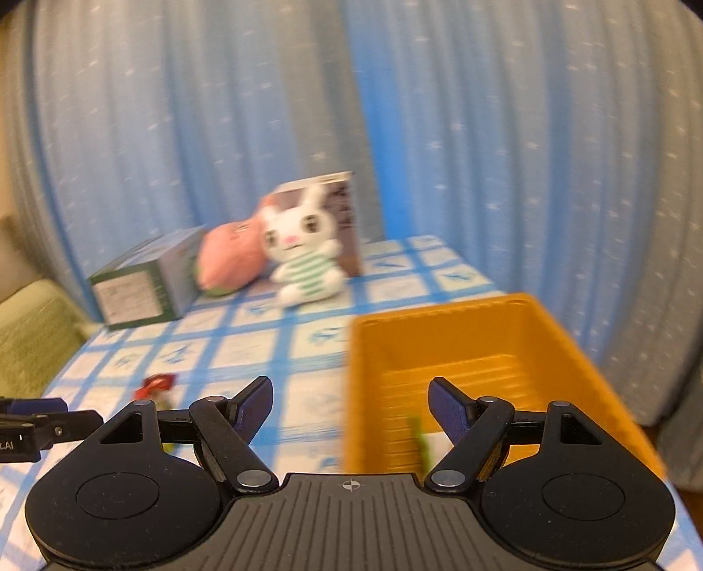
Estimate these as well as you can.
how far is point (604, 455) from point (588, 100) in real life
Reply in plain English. That's roughly 89.6 centimetres.
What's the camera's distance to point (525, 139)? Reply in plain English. It's about 62.1 centimetres away.
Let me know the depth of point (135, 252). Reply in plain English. Close to 65.7 centimetres.
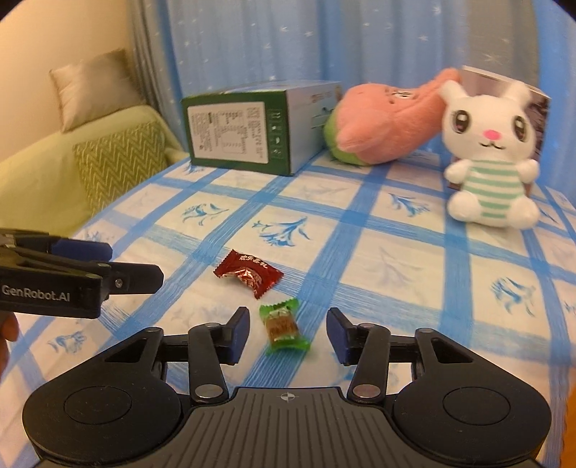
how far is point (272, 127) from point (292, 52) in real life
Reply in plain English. That's roughly 45.0 centimetres.
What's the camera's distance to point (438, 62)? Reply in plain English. It's about 43.6 centimetres away.
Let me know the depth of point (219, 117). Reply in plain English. Close to 37.7 centimetres.
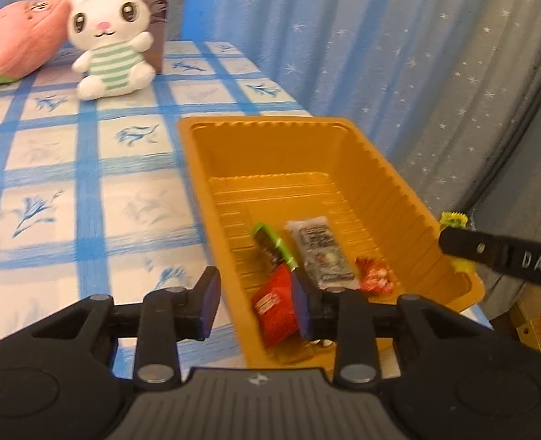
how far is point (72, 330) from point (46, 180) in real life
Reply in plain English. That's roughly 31.4 centimetres.
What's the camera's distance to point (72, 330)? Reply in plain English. It's about 8.0 centimetres away.
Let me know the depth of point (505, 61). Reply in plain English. Close to 84.8 centimetres.
